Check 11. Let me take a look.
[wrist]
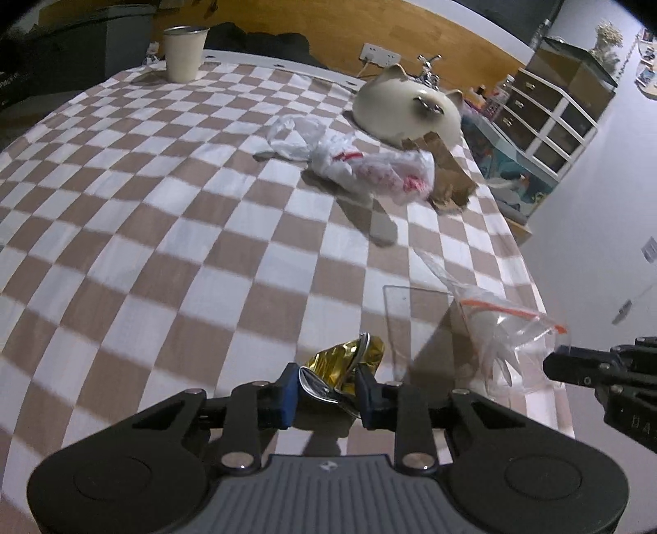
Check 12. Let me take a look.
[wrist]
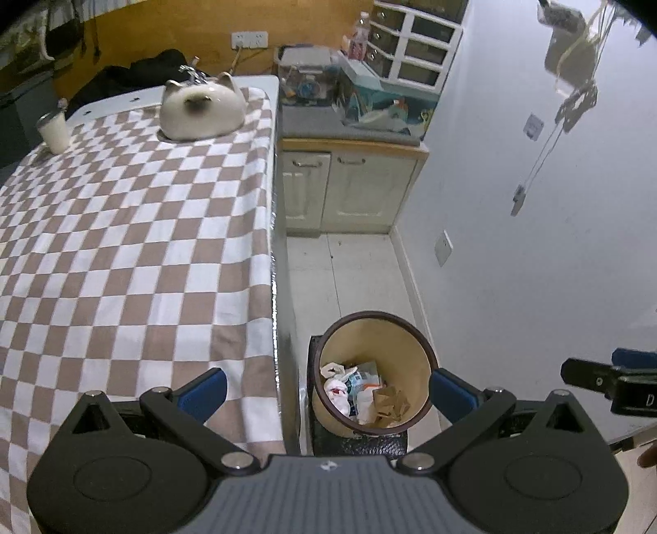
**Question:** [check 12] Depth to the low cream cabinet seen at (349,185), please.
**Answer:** Roughly 117.7cm

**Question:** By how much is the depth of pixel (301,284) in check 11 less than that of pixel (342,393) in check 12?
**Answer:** 47.9cm

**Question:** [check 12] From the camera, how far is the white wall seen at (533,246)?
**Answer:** Roughly 59.8cm

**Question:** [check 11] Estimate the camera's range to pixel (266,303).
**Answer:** Roughly 19.8cm

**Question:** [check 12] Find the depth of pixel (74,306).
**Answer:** Roughly 28.6cm

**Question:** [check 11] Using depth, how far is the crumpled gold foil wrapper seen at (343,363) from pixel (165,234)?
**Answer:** Roughly 16.2cm

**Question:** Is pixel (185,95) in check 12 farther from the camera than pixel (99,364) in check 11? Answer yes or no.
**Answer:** Yes

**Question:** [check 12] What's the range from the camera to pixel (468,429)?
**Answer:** Roughly 7.0cm

